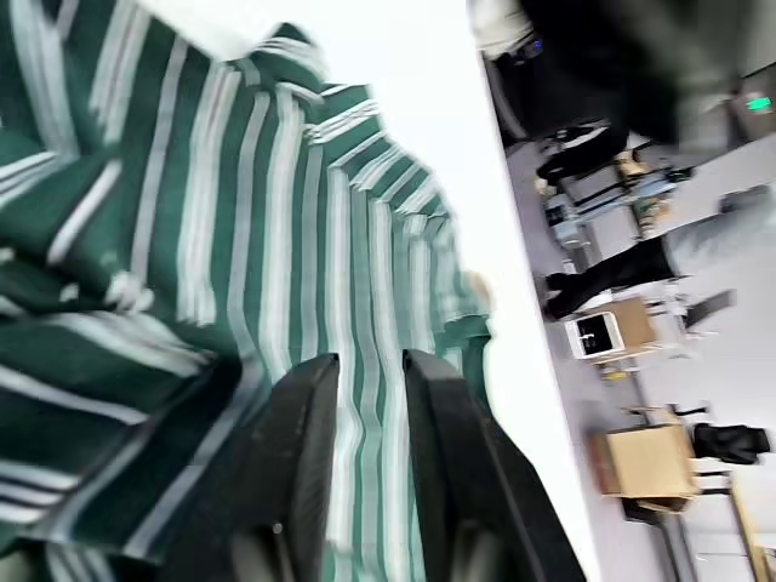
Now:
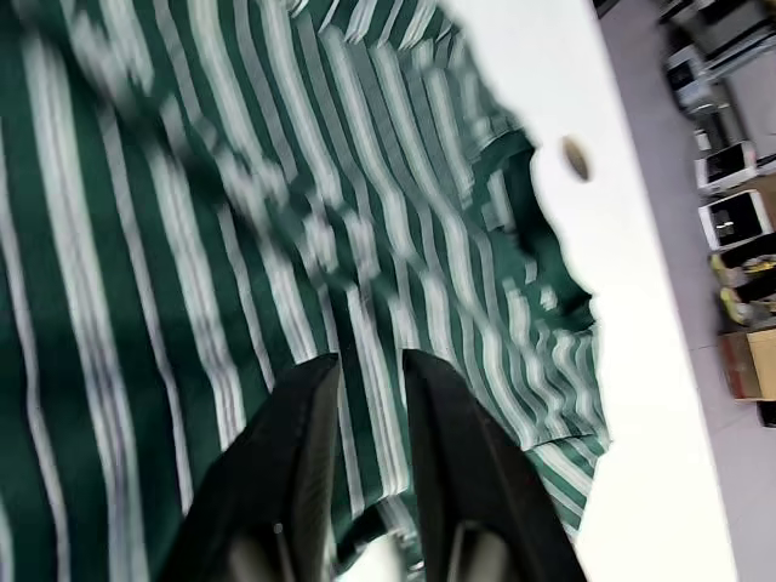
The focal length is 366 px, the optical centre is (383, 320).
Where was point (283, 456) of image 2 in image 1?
on the gripper
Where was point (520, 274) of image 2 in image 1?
hidden
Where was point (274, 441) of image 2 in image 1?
on the gripper
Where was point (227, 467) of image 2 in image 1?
on the gripper
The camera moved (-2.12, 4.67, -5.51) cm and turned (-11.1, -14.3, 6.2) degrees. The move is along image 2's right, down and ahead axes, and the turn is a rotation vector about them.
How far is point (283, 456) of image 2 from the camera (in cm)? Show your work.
In image 1: it moves with the camera, so can't triangulate
Depth by eye ≈ 6.3 cm
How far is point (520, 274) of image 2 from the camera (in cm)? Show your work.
In image 1: hidden, so can't triangulate
Depth by eye ≈ 27.6 cm
